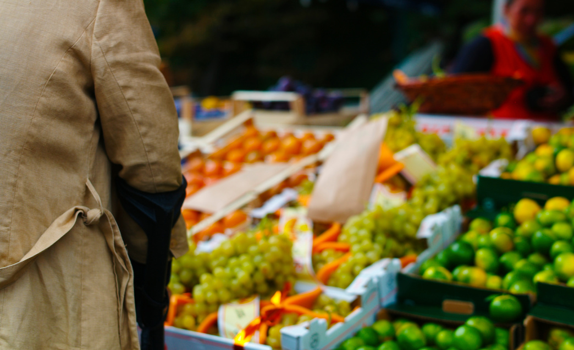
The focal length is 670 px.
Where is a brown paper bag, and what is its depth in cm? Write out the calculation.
Location: (348, 173)
Endpoints: (323, 221), (382, 117)
Apparent size = sqrt((382 - 323)**2 + (221 - 117)**2) = 120 px
Real size ~ 31.0 cm
Distance from the camera = focal length * real size / apparent size = 670 * 31.0 / 120 = 173.1 cm
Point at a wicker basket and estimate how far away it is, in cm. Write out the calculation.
Location: (458, 93)
Endpoints: (396, 85), (521, 83)
Apparent size = sqrt((521 - 396)**2 + (85 - 83)**2) = 125 px
Real size ~ 42.5 cm
Distance from the camera = focal length * real size / apparent size = 670 * 42.5 / 125 = 227.8 cm
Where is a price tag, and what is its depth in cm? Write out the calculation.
Location: (299, 240)
Endpoints: (292, 208), (308, 280)
Apparent size = sqrt((308 - 292)**2 + (280 - 208)**2) = 74 px
Real size ~ 18.1 cm
Distance from the camera = focal length * real size / apparent size = 670 * 18.1 / 74 = 163.9 cm
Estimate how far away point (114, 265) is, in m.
1.149
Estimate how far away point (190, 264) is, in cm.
147.0
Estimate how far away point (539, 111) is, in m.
2.502
